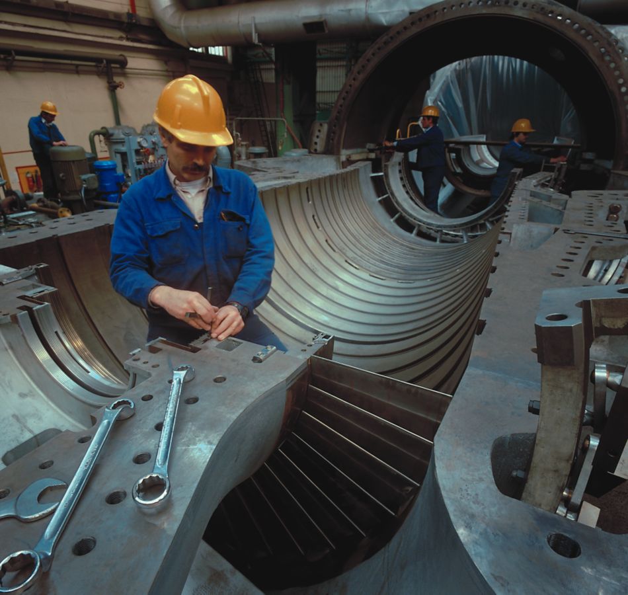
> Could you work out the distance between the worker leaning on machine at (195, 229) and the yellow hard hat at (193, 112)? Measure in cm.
~36.6 cm.
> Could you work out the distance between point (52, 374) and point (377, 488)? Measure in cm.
~107.9 cm.
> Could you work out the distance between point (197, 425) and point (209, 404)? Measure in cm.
~6.7 cm.
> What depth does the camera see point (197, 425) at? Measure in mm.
~1170 mm.
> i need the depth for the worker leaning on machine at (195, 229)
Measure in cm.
~186.6 cm.
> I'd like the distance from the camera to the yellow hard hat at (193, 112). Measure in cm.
~172.4 cm.
